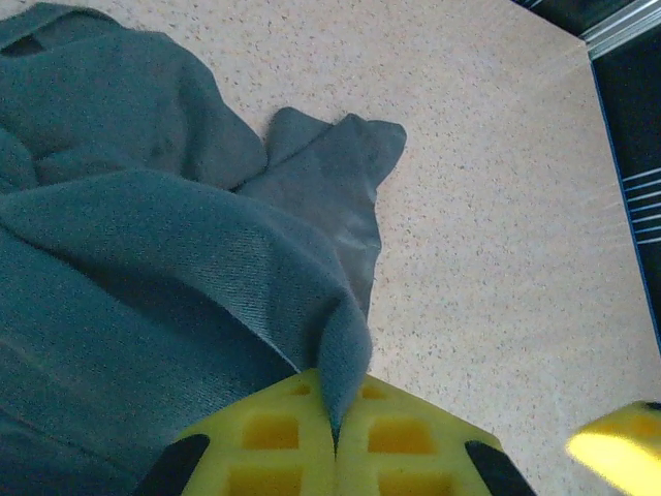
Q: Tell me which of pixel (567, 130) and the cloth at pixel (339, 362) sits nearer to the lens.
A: The cloth at pixel (339, 362)
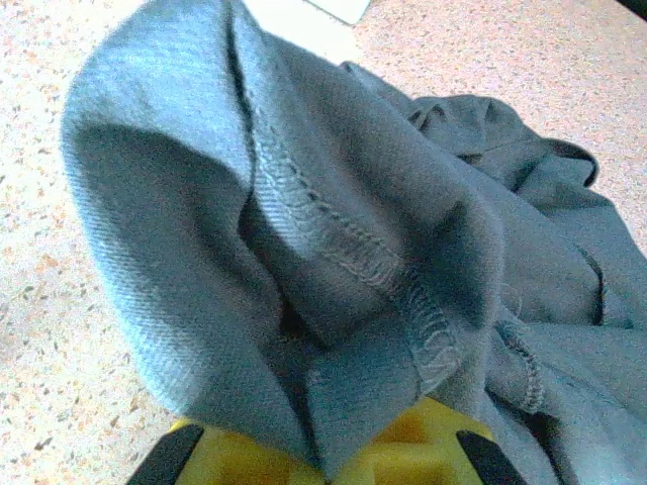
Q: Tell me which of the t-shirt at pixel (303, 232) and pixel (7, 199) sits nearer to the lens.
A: The t-shirt at pixel (303, 232)
